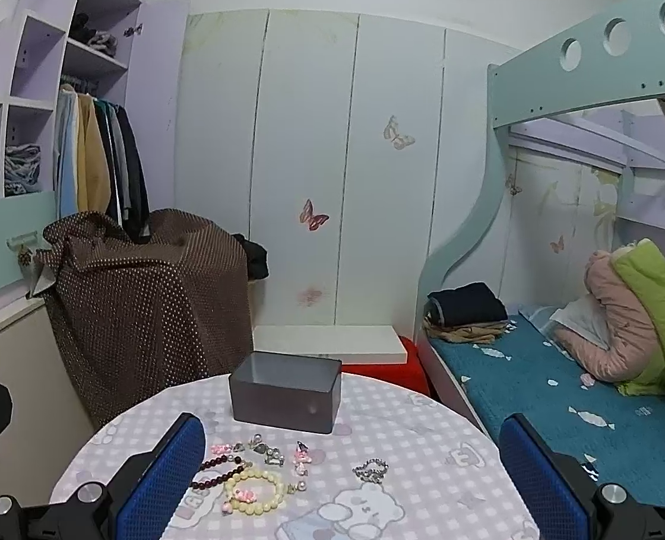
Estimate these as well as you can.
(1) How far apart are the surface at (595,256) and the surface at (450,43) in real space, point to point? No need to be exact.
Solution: 1.1m
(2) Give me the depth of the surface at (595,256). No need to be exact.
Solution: 1.3m
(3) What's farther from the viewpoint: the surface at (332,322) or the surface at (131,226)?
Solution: the surface at (332,322)
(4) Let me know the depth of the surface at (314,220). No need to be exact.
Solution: 1.6m
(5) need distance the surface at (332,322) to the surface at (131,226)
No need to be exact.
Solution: 1.0m
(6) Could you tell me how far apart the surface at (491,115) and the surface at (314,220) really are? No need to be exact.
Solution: 0.9m
